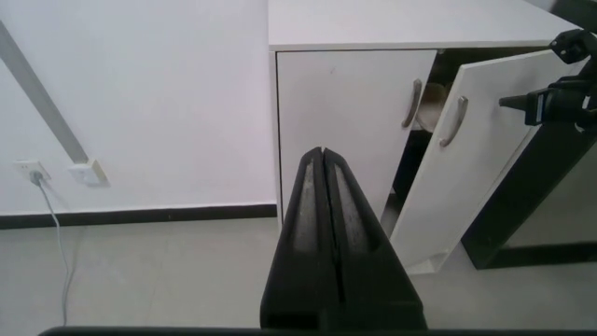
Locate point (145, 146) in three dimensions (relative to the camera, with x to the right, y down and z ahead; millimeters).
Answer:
(-387, -66, 779)

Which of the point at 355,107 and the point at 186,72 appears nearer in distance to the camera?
the point at 355,107

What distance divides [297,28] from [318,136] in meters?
0.159

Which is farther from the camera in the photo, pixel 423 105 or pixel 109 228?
pixel 109 228

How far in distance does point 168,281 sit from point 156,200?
0.796ft

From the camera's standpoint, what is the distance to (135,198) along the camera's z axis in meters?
0.916

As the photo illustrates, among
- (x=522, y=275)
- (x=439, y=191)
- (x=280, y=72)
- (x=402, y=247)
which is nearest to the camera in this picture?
(x=280, y=72)

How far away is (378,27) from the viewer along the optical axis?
0.414m

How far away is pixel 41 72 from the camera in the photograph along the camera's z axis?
0.627m

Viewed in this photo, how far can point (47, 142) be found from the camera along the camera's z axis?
753 millimetres

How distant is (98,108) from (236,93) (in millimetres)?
318

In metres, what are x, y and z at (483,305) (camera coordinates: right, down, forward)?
(0.521, 0.373, 0.845)

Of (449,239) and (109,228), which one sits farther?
(109,228)

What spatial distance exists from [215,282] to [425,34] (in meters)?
0.790

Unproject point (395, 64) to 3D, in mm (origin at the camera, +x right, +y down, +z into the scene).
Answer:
(131, -144, 409)

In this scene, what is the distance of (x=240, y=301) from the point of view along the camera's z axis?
835mm

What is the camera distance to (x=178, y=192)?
3.001 ft

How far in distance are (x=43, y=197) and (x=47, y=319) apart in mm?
338

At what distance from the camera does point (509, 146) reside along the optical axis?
534 millimetres

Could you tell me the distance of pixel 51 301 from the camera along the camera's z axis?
32.55 inches

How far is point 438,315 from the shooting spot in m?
0.826

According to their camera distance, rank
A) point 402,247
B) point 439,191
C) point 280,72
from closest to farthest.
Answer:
point 280,72, point 439,191, point 402,247

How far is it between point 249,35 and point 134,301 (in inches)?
29.53
